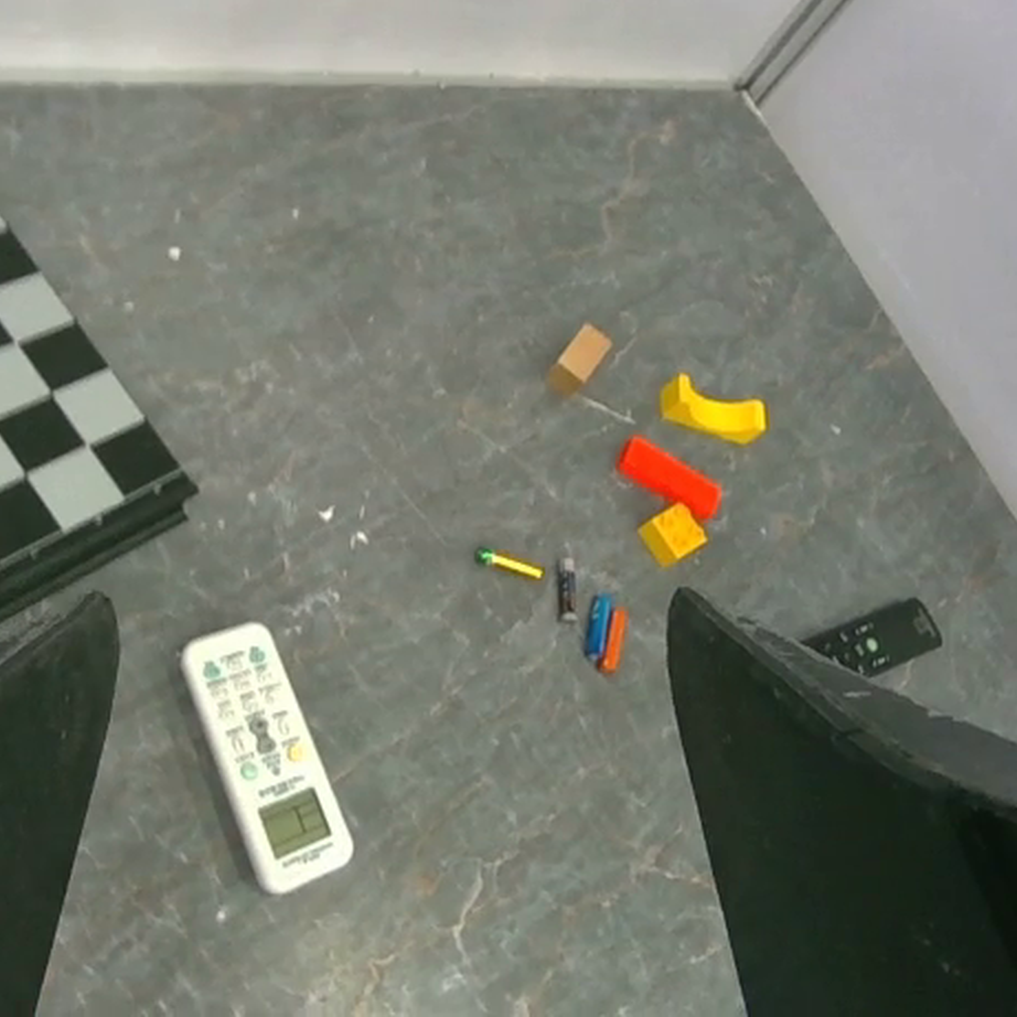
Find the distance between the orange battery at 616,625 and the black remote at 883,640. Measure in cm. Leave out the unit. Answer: 21.7
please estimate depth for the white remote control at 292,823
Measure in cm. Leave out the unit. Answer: 46.9
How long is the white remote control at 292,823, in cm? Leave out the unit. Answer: 12.9
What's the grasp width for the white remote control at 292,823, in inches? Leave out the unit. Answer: 1.9
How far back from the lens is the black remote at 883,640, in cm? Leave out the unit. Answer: 67.1
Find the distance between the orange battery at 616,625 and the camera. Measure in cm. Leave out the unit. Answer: 60.3
